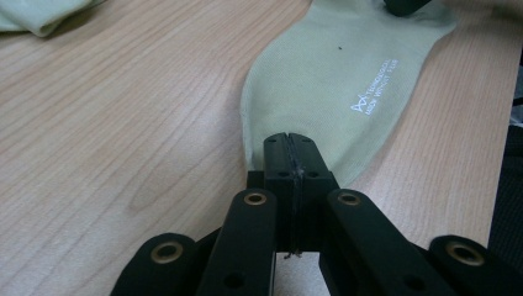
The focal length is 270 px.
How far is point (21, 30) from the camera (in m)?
0.13
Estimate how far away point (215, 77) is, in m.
0.13
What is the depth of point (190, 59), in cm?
13.7
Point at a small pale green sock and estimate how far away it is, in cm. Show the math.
Pixel: (333, 75)
Opposite edges: (272, 42), (398, 118)
Span in the image = √((398 - 272)² + (118 - 42)²) = 147 px
Physical span ≈ 7.7 cm
Depth = focal length · physical span / span in the image = 270 · 7.7 / 147 = 14.1 cm
